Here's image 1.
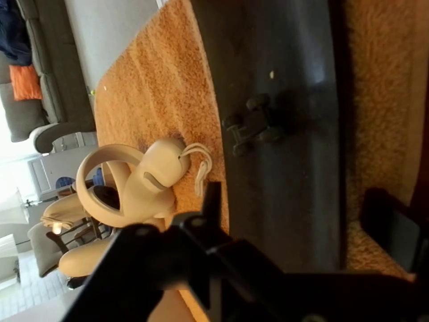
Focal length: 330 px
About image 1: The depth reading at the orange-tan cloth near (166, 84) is 31.8cm.
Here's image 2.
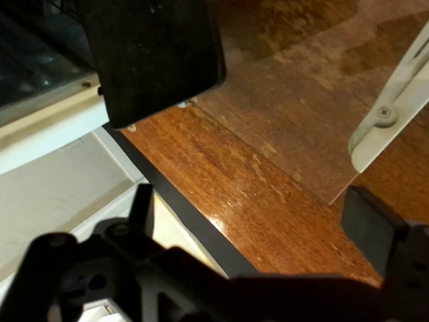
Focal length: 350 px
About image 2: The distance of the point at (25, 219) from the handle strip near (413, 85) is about 161.7cm.
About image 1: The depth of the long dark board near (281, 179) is 19.6cm.
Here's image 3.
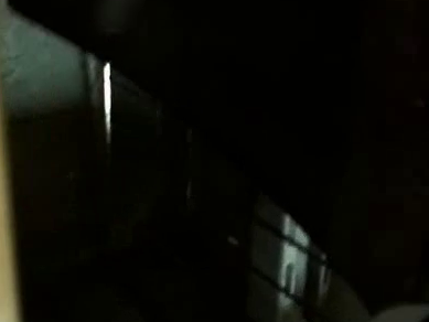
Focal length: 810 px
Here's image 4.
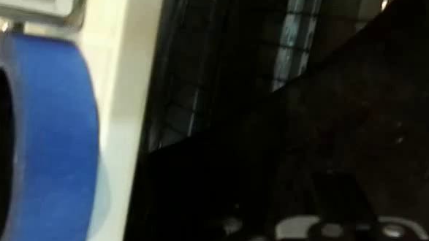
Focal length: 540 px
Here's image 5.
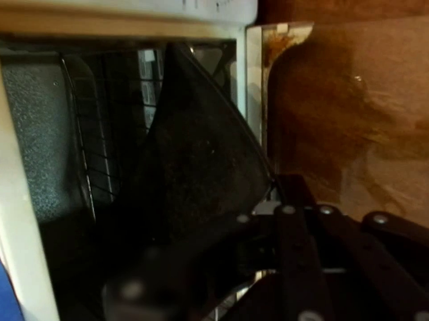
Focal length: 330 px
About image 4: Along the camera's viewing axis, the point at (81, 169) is 19.1cm out.
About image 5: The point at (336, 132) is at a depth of 23.8cm.
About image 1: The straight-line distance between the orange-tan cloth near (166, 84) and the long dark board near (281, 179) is 17.1cm.
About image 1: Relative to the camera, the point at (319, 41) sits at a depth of 14.6cm.
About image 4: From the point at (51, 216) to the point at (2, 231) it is 2.5cm.
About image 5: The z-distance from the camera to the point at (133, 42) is 20.0cm.
